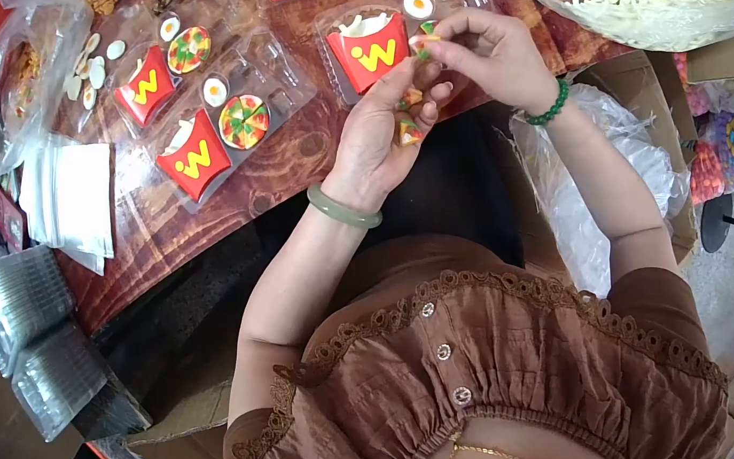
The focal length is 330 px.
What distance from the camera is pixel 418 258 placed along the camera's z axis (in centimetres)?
42.3

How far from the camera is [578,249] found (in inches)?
20.33

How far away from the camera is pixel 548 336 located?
0.190 meters

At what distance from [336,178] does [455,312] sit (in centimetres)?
14.2

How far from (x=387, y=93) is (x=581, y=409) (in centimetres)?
27.2

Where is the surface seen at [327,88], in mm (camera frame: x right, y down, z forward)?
(-47, -150, 329)

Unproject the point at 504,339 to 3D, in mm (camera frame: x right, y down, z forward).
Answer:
(89, 74, 196)

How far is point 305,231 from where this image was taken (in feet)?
0.960

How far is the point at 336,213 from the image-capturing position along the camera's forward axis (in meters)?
0.284

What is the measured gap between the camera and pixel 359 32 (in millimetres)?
309

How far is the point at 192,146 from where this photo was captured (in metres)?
0.311

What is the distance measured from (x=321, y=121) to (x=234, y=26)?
16.3cm

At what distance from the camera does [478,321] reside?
207mm

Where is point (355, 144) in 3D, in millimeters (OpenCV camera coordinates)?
(-10, -68, 258)

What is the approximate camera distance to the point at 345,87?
316mm
